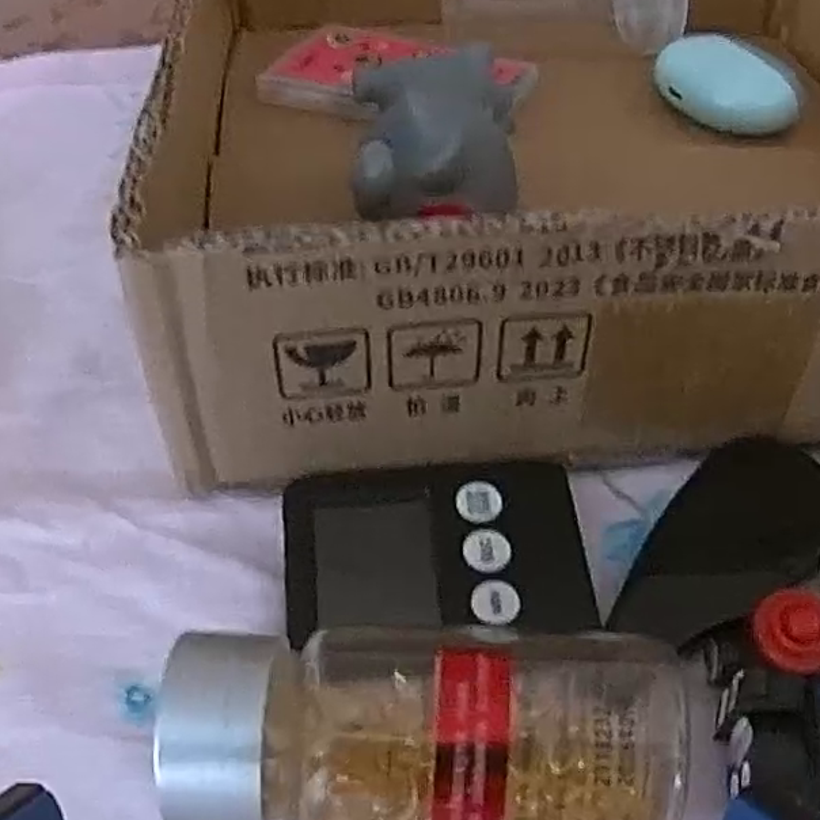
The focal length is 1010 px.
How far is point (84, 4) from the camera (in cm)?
43.1
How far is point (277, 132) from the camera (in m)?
0.32
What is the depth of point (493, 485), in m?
0.24
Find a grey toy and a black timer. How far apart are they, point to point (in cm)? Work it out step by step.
Grey toy: pixel (437, 137), depth ≈ 22.6 cm
Black timer: pixel (437, 553), depth ≈ 22.8 cm
Gap in the image plane ≈ 9.9 cm
Depth gap = 22.8 − 22.6 = 0.2 cm
Total distance = √(gap in the image plane² + depth gap²) = √(9.9² + 0.2²) = 9.9 cm
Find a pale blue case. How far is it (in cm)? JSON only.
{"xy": [728, 86], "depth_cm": 31.5}
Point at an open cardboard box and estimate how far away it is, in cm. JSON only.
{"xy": [676, 295], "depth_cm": 20.6}
